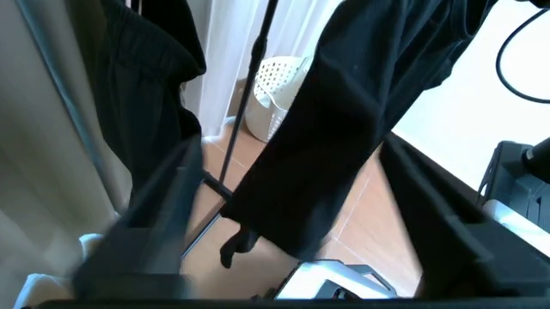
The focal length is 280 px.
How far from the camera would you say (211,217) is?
4.084 feet

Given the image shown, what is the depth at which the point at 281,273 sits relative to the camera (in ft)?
3.918

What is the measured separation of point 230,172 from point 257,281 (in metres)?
0.527

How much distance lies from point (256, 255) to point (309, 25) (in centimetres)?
113.5

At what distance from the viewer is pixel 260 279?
116.3 centimetres

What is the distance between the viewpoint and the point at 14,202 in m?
0.631

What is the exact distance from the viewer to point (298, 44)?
1.476 metres

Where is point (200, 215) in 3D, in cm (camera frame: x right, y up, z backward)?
(-31.8, -27.2, -123.3)

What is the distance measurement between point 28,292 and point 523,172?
148.7 centimetres

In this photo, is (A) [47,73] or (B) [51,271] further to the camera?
(B) [51,271]

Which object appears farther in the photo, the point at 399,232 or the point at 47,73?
the point at 399,232

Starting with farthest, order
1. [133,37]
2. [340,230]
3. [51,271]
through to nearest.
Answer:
[340,230], [51,271], [133,37]

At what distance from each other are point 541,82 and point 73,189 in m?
1.849

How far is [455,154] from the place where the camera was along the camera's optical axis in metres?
1.641

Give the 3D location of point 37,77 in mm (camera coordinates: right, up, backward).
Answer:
(-397, 130, -464)

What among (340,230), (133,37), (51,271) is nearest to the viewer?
(133,37)

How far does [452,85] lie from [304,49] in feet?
2.629

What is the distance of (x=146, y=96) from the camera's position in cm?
21.4

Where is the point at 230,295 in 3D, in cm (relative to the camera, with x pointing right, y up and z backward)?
(-16.5, -56.0, -109.5)

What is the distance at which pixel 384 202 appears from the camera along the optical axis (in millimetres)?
1553

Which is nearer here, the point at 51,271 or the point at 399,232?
the point at 51,271

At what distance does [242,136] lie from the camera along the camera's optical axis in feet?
5.094

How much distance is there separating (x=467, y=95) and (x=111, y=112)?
1.660 metres
